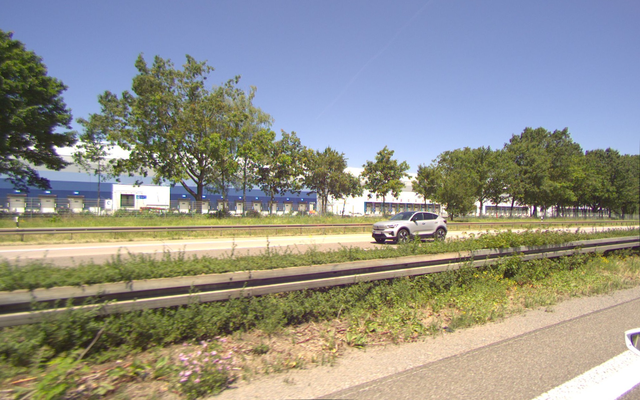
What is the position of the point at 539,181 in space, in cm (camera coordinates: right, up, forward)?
(4235, 395, 6410)

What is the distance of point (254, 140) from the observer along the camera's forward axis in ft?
113

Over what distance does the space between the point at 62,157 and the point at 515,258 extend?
39583 millimetres

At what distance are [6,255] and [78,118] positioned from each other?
121 ft

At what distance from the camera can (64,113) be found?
29.8 meters

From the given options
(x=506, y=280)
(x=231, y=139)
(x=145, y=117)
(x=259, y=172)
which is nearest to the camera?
(x=506, y=280)

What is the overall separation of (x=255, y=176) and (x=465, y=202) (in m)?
27.8

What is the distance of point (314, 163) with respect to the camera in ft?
148

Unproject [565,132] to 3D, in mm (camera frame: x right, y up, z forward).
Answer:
(51127, 14052, 69068)

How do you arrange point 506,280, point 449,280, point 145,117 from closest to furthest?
point 449,280 → point 506,280 → point 145,117

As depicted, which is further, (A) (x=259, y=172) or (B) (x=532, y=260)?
(A) (x=259, y=172)

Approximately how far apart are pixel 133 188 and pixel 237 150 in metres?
48.5

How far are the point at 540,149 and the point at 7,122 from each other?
79.6 metres

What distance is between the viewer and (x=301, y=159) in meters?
42.7

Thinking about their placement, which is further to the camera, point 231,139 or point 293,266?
point 231,139

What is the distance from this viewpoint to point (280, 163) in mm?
40746

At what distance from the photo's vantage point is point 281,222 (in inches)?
939

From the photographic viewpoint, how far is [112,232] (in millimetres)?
18754

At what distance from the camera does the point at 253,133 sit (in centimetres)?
3564

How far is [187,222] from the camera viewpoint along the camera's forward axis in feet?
67.5

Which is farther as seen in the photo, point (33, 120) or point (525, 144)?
point (525, 144)

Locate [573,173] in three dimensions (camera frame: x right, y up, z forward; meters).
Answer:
(53.26, 5.89, 69.66)

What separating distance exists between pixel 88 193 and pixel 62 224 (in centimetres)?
7129
